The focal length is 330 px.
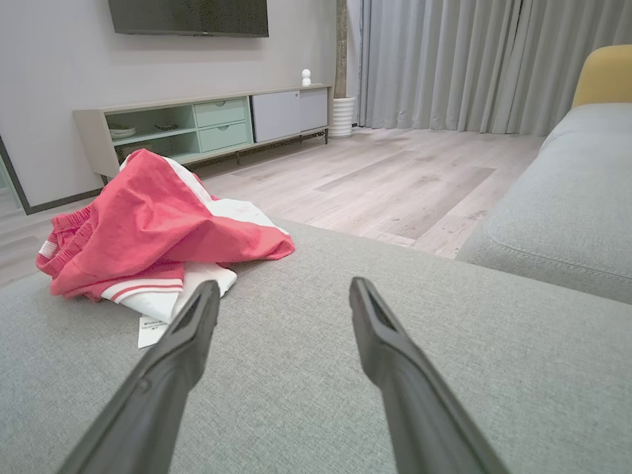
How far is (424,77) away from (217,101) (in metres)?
2.284

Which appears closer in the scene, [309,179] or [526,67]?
[309,179]

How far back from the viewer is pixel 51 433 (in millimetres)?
186

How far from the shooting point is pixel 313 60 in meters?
3.169

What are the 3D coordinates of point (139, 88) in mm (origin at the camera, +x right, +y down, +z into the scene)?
(-1115, -945, 2010)

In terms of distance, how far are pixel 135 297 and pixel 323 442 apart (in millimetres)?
198

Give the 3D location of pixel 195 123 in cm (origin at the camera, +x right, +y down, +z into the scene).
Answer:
(-74.5, -70.4, 199.8)

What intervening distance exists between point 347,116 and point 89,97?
2.228 m

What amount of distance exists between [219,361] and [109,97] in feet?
7.335

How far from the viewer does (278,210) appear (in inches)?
63.33

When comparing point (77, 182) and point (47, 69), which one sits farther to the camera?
point (77, 182)

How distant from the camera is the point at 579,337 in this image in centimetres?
25.1

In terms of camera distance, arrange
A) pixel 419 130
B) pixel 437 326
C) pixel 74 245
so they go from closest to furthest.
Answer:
pixel 437 326, pixel 74 245, pixel 419 130

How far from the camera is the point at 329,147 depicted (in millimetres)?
2918

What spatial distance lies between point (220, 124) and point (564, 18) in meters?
2.761

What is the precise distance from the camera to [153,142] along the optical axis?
2.035 metres

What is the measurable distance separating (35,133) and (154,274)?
2012mm

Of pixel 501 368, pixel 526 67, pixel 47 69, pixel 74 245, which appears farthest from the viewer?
pixel 526 67

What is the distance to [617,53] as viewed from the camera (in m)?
2.040

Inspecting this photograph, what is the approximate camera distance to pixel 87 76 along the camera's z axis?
1768mm

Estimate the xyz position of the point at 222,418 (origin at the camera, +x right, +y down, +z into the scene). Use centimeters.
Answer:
(-5.8, 11.3, 18.9)

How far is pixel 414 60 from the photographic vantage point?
3.455m

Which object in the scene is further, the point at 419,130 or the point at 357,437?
the point at 419,130
